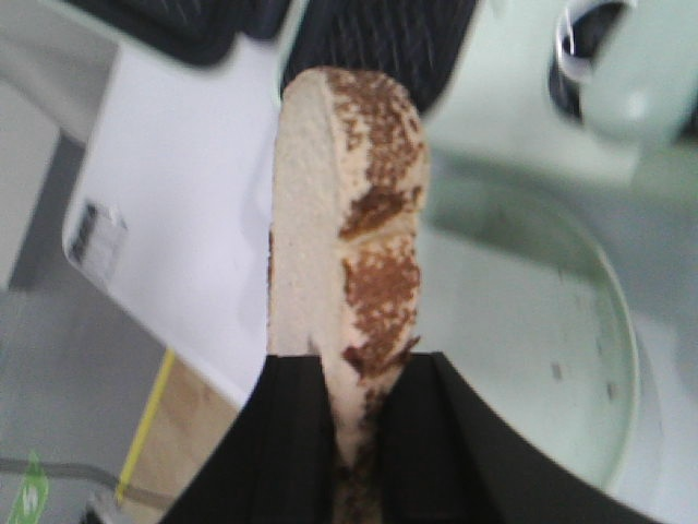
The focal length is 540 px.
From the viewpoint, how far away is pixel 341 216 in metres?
0.09

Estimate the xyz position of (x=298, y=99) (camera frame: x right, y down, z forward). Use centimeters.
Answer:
(-1.0, -3.1, 11.2)

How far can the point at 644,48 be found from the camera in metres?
0.16

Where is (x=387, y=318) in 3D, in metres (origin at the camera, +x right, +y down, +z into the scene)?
(0.007, 0.011, 0.089)

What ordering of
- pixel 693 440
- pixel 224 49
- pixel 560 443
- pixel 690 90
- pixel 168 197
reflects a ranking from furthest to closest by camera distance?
1. pixel 168 197
2. pixel 224 49
3. pixel 560 443
4. pixel 693 440
5. pixel 690 90

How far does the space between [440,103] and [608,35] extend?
0.273 feet

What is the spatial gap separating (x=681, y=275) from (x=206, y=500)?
22.5 cm

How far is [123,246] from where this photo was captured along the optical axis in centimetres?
57.4

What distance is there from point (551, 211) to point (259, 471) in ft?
0.70

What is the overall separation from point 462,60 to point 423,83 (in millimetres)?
23

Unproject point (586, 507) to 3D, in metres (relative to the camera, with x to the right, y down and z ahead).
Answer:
(0.030, 0.032, 0.068)

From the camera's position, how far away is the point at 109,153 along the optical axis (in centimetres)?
64.6

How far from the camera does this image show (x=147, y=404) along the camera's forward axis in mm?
1802

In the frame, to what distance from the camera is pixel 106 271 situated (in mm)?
587

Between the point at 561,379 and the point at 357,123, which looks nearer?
the point at 357,123

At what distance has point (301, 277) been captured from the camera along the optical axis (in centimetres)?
11.7

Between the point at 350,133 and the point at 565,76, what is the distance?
0.491 ft

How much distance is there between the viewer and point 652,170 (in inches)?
7.51

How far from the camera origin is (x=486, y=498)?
0.07m

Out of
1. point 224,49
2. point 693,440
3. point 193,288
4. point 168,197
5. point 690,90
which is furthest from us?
point 168,197

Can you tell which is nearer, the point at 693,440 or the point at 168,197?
the point at 693,440

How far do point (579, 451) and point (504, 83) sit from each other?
0.537ft

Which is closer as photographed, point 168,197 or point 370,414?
point 370,414
